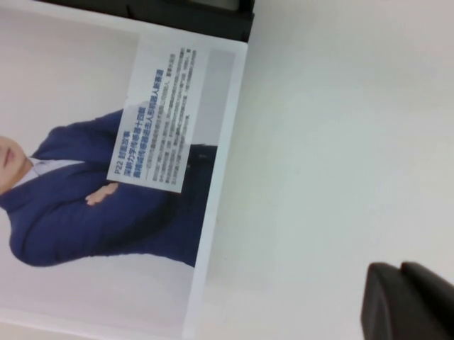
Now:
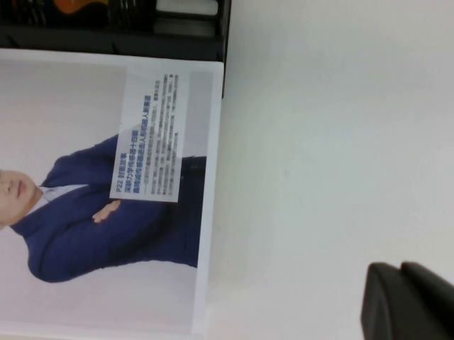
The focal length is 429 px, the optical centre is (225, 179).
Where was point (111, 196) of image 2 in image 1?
[108, 178]
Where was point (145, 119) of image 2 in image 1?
[155, 96]
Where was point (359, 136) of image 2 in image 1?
[378, 140]
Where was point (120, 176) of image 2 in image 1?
[120, 156]
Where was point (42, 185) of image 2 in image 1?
[33, 156]
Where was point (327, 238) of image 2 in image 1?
[331, 245]
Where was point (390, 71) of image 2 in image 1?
[419, 73]
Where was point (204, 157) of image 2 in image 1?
[215, 147]
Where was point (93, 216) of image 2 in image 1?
[87, 197]
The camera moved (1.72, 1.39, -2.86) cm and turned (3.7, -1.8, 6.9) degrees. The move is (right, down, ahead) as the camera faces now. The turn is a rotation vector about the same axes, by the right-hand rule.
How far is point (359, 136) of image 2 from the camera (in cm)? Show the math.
Same point in image 1: (378, 140)
Lens distortion: small
With the camera's turn undone = (378, 140) rotated by (-3.7, 1.8, -6.9) degrees = (388, 148)
Shift in x = 388 − 359 = 29 px
Pixels from centre = 388 − 225 = 163 px
Depth = (focal length × move right − pixels from centre × move ahead) / shift = (429 × 1.72 − 163 × (-2.86)) / 29 = (737.88 − (-466.18)) / 29 = 1204.06 / 29 = 41.5 cm
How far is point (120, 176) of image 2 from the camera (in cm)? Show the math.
Same point in image 1: (120, 156)
Lens distortion: small
With the camera's turn undone = (120, 156) rotated by (-3.7, 1.8, -6.9) degrees = (134, 196)
Shift in y = 196 − 176 = 20 px
Pixels from centre = 196 − 179 = 17 px
Depth = (focal length × move down − pixels from centre × move ahead) / shift = (429 × 1.39 − 17 × (-2.86)) / 20 = (596.31 − (-48.62)) / 20 = 644.93 / 20 = 32.2 cm
